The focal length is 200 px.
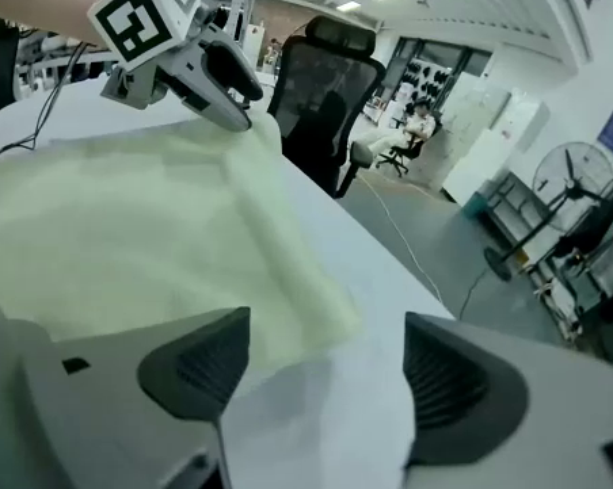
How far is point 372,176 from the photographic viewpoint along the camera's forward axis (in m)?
2.209

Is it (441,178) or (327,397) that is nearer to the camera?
(327,397)

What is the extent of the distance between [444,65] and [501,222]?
3378 millimetres

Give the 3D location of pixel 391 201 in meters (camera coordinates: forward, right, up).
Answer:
(1.884, 0.840, 0.419)

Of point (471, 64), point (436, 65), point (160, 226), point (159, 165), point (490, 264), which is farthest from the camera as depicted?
point (436, 65)

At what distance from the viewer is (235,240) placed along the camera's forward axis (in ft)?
0.607

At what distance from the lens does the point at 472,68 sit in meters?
2.086

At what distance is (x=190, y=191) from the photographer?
205mm

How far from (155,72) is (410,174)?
139.55 inches

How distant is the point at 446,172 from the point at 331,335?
10.267 ft

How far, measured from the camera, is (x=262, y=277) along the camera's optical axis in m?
0.170

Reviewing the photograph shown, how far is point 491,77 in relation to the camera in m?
1.645

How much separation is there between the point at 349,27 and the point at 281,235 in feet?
3.617

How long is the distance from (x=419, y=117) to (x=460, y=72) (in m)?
1.793

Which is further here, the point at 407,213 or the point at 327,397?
the point at 407,213

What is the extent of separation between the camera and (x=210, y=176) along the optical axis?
0.227m

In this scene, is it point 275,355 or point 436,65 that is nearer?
point 275,355

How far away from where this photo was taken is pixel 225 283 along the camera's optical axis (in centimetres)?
15.8

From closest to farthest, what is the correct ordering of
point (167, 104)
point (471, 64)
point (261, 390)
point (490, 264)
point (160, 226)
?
point (261, 390), point (160, 226), point (167, 104), point (490, 264), point (471, 64)

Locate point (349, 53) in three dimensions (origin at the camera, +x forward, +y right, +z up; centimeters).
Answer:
(69.4, 19.0, 88.6)

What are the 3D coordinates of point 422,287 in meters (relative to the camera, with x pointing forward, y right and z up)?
(0.208, 0.128, -0.051)

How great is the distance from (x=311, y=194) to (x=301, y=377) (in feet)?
0.666

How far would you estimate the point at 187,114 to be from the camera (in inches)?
12.53
